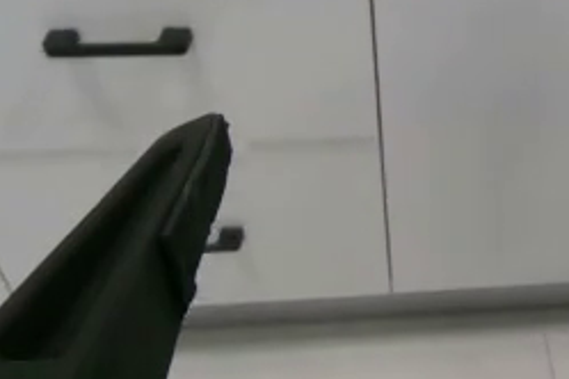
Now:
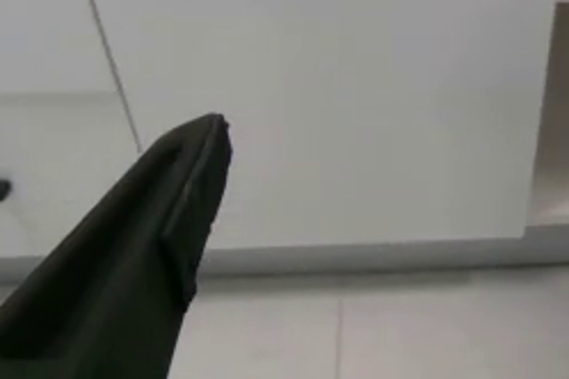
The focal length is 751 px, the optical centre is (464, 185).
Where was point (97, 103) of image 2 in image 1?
[352, 150]
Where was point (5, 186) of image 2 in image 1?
[239, 234]
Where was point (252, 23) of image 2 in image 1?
[539, 63]
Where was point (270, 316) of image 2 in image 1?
[482, 357]
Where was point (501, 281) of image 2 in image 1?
out of view
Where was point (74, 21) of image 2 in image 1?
[355, 65]
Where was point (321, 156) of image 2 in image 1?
out of view
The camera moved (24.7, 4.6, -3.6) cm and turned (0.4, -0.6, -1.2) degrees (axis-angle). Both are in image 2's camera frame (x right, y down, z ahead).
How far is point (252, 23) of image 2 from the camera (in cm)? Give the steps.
In image 1: (539, 63)
Lens distortion: small
Without the rotation = (539, 63) rotated by (-0.4, 0.6, 1.2) degrees = (549, 70)
Parallax in x = 549 - 252 = 297 px
Pixels from centre = 549 - 464 = 85 px
Depth = (focal length * move right - pixels from centre * move ahead) / parallax = (751 * 24.7 - 85 * (-3.6)) / 297 = (18549.7 - (-306)) / 297 = 18855.7 / 297 = 63.5 cm
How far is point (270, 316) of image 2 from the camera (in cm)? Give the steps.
In image 1: (482, 357)
Lens distortion: small
Without the rotation = (482, 357) rotated by (-0.4, 0.6, 1.2) degrees = (486, 363)
Parallax in x = 486 - 270 = 216 px
Pixels from centre = 486 - 464 = 22 px
Depth = (focal length * move right - pixels from centre * move ahead) / parallax = (751 * 24.7 - 22 * (-3.6)) / 216 = (18549.7 - (-79.2)) / 216 = 18628.9 / 216 = 86.2 cm
